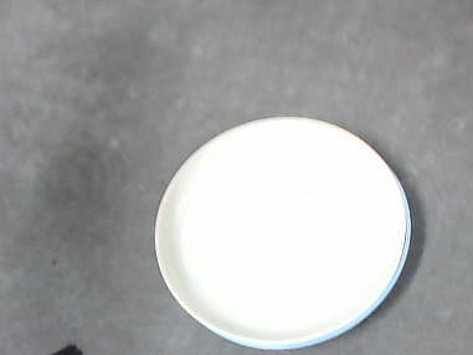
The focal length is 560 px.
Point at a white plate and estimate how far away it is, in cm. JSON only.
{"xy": [282, 232], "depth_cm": 47.7}
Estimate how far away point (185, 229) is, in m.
0.487
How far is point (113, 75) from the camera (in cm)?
61.1
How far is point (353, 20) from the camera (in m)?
0.577
